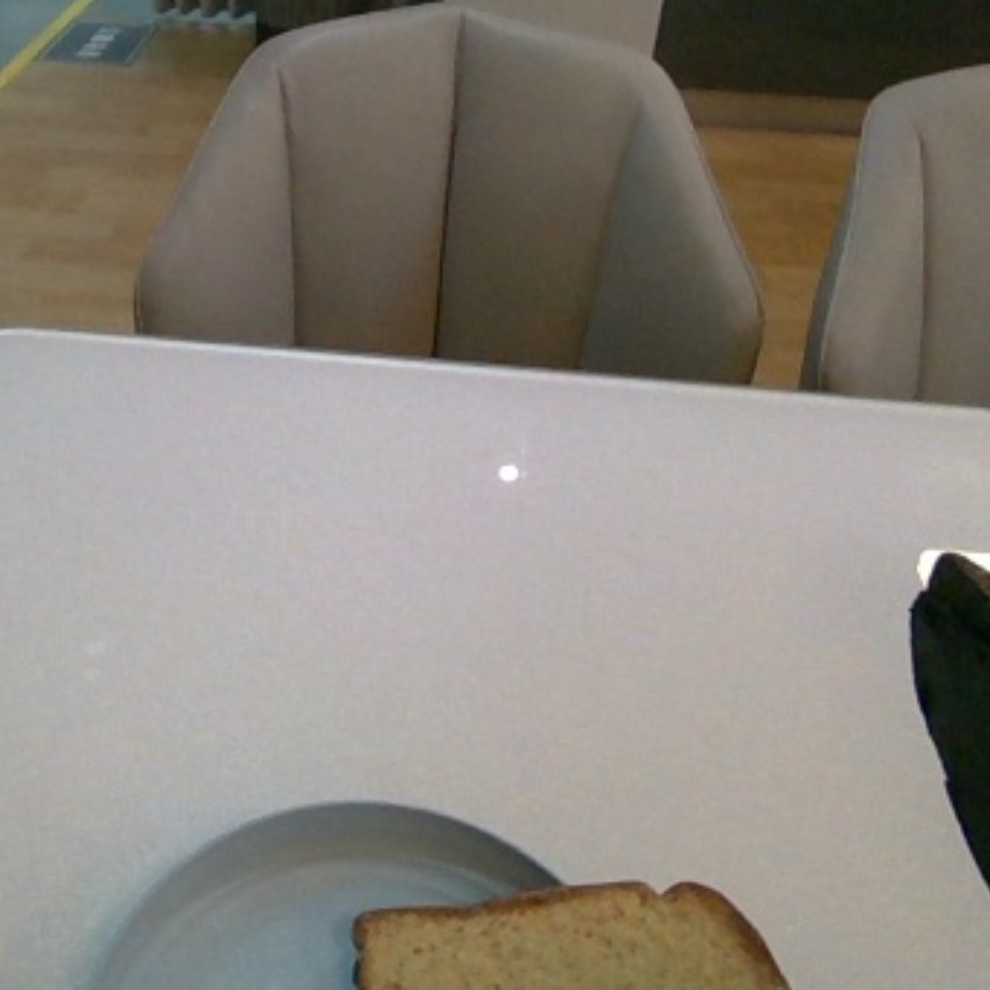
If the robot grabbed at the view's centre and missed the plate @ (x=240, y=933), which way should the next attempt move, right or left?
Left
To back away from the plate @ (x=240, y=933), should the gripper move toward the right or left side of the image?
Right
